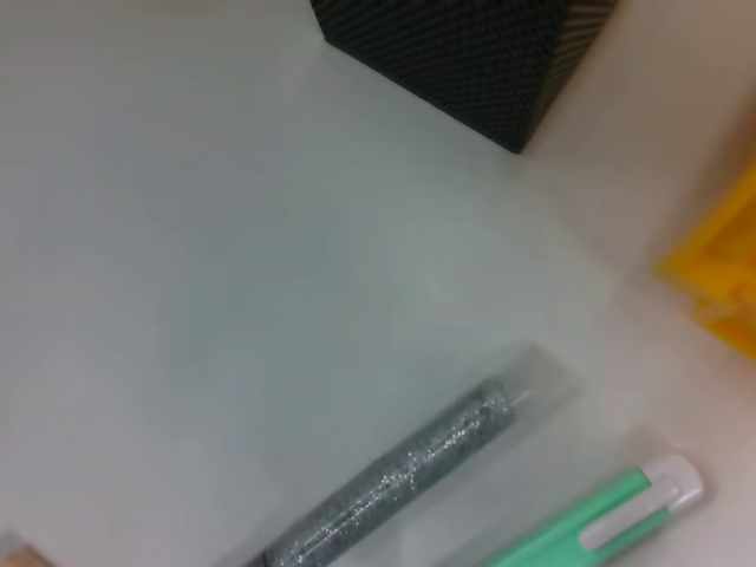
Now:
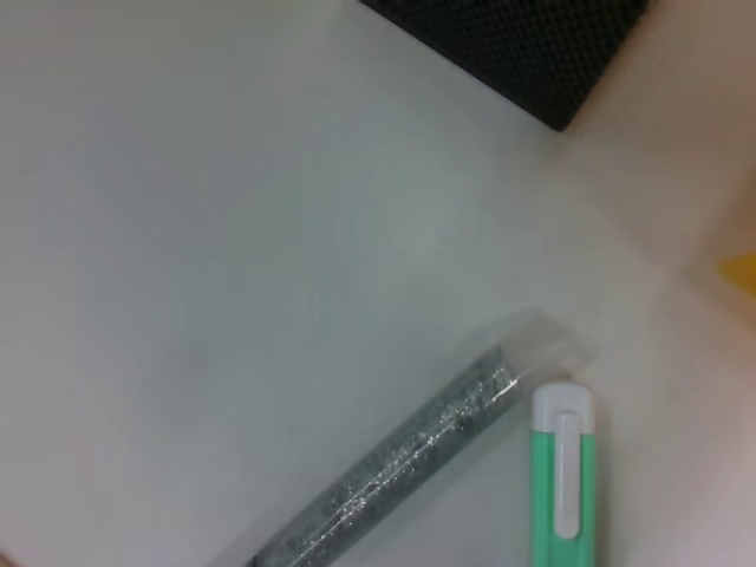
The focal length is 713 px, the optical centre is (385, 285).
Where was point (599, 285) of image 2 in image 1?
[567, 292]
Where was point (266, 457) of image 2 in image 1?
[270, 471]
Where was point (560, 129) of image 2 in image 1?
[518, 152]
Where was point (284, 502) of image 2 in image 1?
[289, 512]
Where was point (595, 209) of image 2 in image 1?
[559, 223]
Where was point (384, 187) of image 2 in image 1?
[364, 215]
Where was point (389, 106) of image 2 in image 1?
[363, 141]
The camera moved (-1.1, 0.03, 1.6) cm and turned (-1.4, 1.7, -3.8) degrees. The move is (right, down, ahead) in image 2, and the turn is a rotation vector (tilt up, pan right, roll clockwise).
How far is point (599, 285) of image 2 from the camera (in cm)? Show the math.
Same point in image 1: (567, 292)
Lens distortion: small
Without the rotation = (567, 292) rotated by (1.4, -1.7, 3.8) degrees = (544, 286)
Shift in x = 544 − 599 = -55 px
Pixels from centre = 544 − 385 = 159 px
Depth = (focal length × move right − pixels from centre × move ahead) ÷ shift = (713 × (-1.1) − 159 × 1.6) ÷ (-55) = (-784.3 − 254.4) ÷ (-55) = -1038.7 ÷ (-55) = 18.9 cm
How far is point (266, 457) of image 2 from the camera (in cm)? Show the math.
Same point in image 1: (270, 471)
Lens distortion: small
Without the rotation = (270, 471) rotated by (1.4, -1.7, 3.8) degrees = (237, 445)
Shift in x = 237 − 266 = -29 px
Pixels from centre = 237 − 385 = -148 px
Depth = (focal length × move right − pixels from centre × move ahead) ÷ shift = (713 × (-1.1) − (-148) × 1.6) ÷ (-29) = (-784.3 − (-236.8)) ÷ (-29) = -547.5 ÷ (-29) = 18.9 cm
